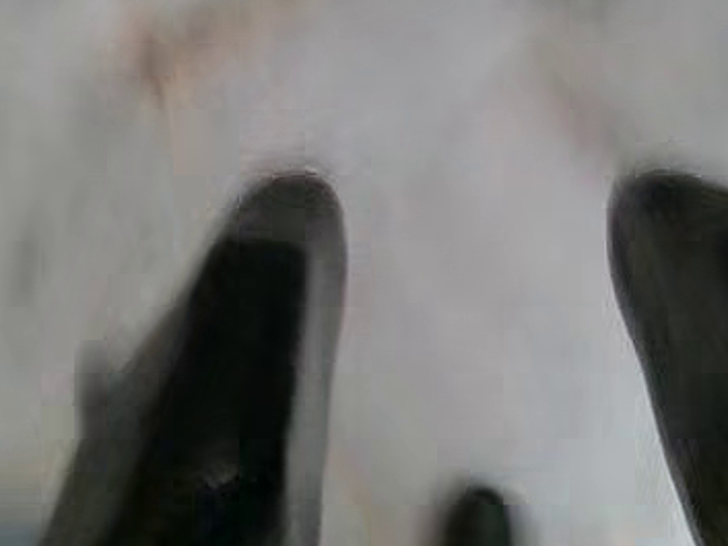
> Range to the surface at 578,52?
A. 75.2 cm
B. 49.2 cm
A.
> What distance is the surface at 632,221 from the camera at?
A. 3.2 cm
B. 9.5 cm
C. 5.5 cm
B.
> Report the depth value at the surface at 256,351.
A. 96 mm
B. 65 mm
B.
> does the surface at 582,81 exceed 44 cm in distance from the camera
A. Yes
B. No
A.
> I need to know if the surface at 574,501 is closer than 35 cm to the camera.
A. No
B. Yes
A.
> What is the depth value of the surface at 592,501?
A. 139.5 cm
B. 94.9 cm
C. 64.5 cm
C.
